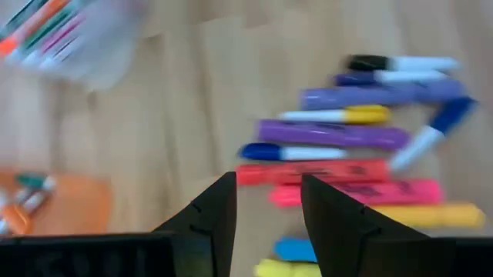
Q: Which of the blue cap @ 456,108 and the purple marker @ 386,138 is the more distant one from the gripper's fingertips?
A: blue cap
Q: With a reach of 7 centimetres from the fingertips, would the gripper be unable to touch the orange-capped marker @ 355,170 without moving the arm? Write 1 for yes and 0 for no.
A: 1
